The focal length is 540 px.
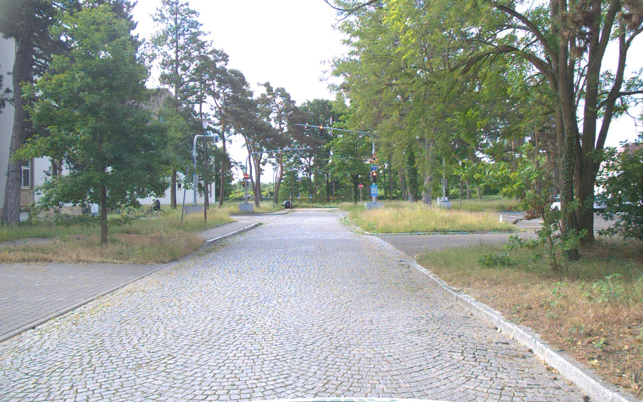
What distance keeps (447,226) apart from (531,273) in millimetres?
15042

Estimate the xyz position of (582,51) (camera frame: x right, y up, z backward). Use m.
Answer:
(3.35, 1.83, -7.07)

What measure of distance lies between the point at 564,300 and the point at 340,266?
21.2 ft

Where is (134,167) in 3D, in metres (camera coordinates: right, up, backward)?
(-5.80, 0.86, -16.31)

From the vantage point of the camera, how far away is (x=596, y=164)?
1220 cm

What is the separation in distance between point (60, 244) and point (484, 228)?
17.1 metres

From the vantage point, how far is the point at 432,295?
30.0 ft

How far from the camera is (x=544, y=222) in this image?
870 centimetres

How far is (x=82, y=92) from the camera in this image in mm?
15663

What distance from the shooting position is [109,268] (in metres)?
13.2

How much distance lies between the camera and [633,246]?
11.5m

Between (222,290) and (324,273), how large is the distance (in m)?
2.59

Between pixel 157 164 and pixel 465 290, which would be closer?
pixel 465 290

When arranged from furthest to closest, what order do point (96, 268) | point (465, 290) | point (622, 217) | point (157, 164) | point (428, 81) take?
point (157, 164), point (428, 81), point (96, 268), point (622, 217), point (465, 290)

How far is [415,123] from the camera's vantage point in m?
13.3

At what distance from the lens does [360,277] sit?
1073 cm

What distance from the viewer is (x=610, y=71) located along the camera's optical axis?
13.0m

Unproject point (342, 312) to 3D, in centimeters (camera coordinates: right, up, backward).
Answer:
(22, -149, -738)

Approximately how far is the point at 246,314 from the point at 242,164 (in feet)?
190

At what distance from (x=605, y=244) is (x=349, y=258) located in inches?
238

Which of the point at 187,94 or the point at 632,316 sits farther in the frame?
the point at 187,94

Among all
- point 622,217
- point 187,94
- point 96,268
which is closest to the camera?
point 622,217

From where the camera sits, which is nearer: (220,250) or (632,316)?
(632,316)
